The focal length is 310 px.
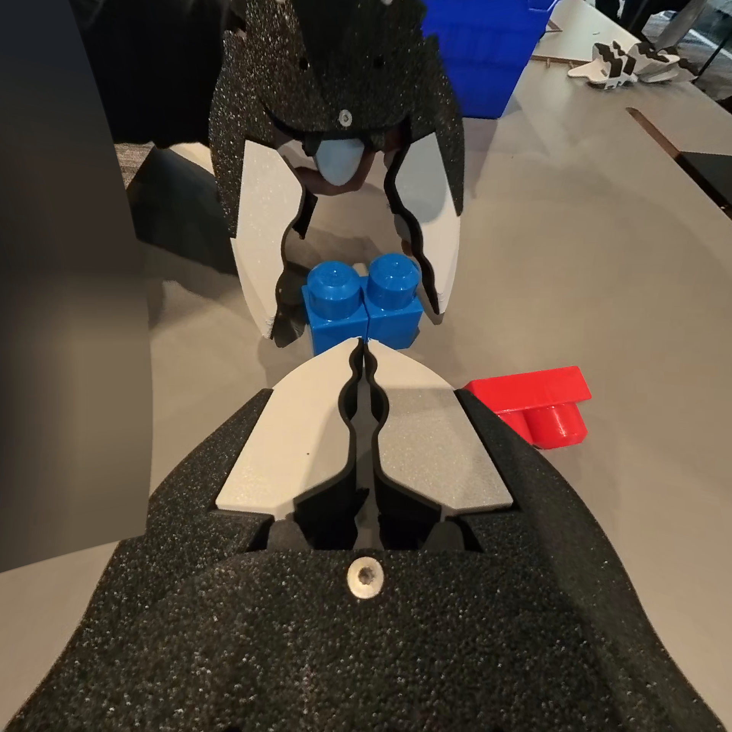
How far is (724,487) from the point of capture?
17.4 centimetres

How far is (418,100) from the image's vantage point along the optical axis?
0.454 feet

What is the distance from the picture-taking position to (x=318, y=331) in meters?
0.162

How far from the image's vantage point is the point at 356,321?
164 millimetres

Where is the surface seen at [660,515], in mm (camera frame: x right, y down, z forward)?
(157, 79, 163)

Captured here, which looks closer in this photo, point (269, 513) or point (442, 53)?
point (269, 513)

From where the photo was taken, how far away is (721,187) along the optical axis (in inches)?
13.61

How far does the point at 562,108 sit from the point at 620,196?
0.202 m

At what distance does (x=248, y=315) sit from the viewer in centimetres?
20.6

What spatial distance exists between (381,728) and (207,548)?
38mm

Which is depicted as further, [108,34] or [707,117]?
[707,117]

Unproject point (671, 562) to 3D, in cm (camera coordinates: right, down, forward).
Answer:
(15.2, 9.8, 15.2)

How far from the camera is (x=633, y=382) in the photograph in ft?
0.672

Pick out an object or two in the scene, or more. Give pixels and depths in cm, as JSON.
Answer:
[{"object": "blue bin", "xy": [487, 59], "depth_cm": 33.0}]

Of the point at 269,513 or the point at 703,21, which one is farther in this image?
the point at 703,21

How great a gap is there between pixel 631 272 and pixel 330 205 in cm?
26.5

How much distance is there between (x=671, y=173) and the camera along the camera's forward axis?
354 millimetres

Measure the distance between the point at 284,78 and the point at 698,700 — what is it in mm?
194
